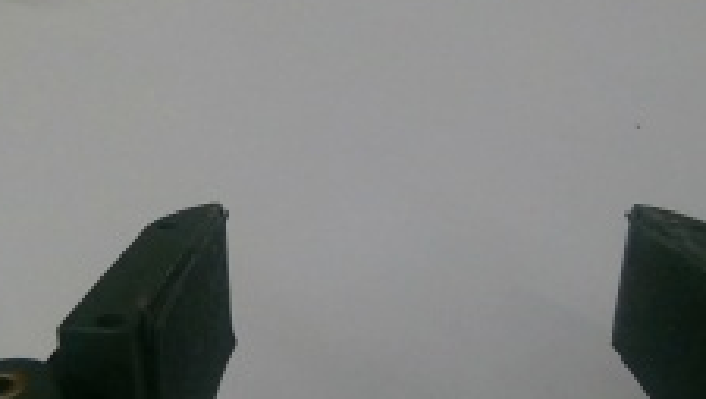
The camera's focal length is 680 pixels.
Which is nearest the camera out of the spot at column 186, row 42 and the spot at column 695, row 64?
the spot at column 695, row 64
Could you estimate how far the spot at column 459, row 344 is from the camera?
154 millimetres
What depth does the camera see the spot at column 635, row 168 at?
191 millimetres
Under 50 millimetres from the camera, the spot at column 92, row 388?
no
